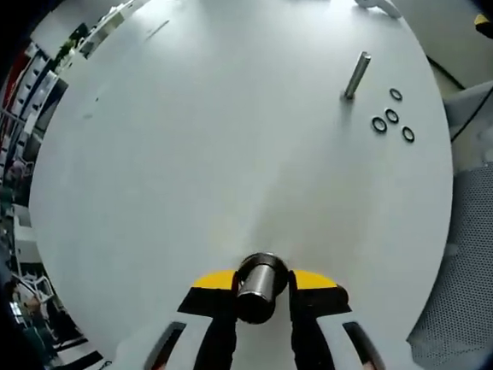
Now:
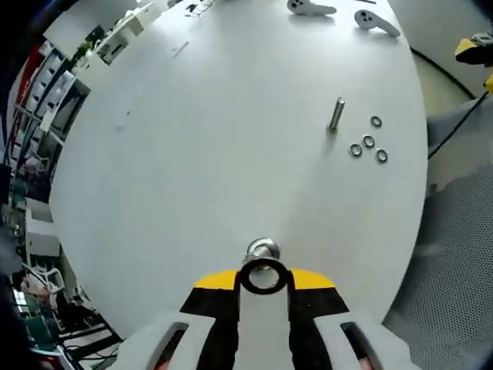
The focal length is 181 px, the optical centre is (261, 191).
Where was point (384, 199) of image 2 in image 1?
[416, 187]
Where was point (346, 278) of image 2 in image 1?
[376, 294]
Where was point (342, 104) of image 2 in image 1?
[367, 60]
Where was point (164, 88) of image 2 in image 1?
[137, 68]
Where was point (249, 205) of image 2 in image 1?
[239, 202]
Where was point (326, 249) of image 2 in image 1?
[353, 260]
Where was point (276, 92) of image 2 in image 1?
[271, 58]
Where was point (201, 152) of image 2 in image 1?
[173, 133]
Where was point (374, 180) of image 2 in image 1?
[404, 164]
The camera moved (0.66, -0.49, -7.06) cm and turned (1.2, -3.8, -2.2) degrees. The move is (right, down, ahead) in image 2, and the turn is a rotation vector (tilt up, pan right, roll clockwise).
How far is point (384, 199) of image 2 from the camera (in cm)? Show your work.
Same point in image 1: (416, 187)
Lens distortion: too large to triangulate
Depth by eye ≈ 19.2 cm
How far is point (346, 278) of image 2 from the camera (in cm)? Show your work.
Same point in image 1: (376, 294)
Lens distortion: too large to triangulate
Depth by eye ≈ 18.2 cm
